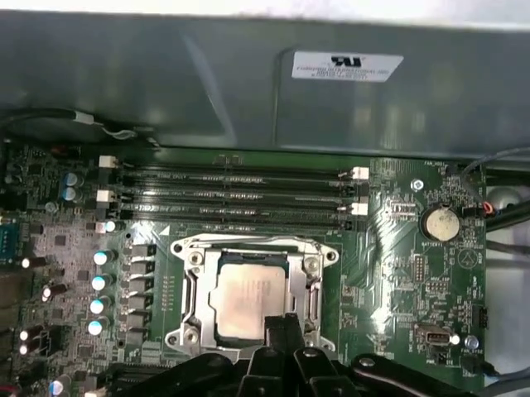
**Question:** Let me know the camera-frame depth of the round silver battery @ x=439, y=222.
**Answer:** Looks like 197 millimeters.

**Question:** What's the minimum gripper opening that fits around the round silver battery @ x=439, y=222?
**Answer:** 23 millimeters wide.

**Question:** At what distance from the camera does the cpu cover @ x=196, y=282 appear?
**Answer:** Around 197 millimeters.

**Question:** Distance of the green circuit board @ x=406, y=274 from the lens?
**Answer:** Its depth is about 201 millimeters.

